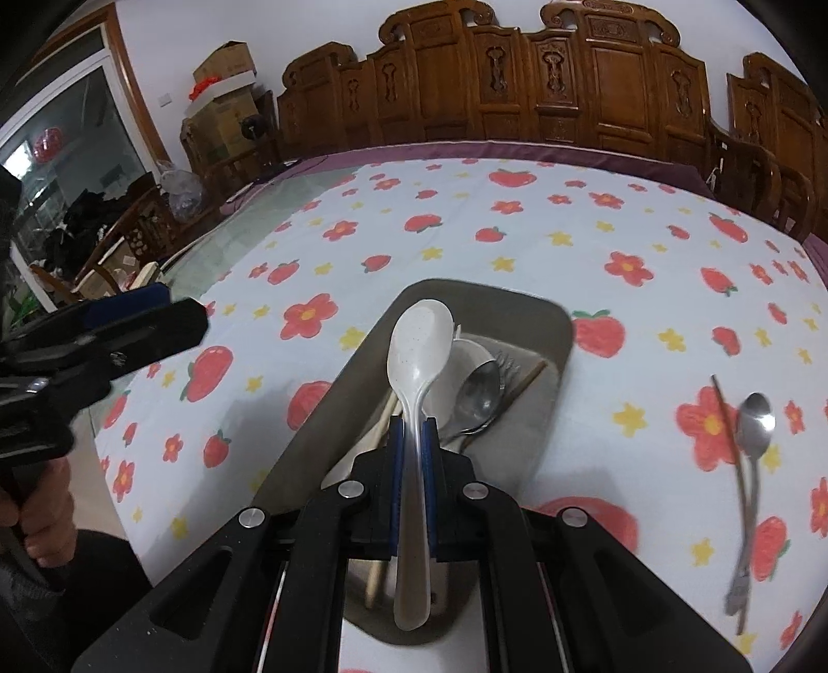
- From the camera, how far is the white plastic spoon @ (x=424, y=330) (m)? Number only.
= 0.142
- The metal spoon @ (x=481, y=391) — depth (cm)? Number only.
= 18.9
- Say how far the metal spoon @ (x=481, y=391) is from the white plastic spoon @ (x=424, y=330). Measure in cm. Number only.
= 6.9
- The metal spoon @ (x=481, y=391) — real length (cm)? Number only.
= 5.0
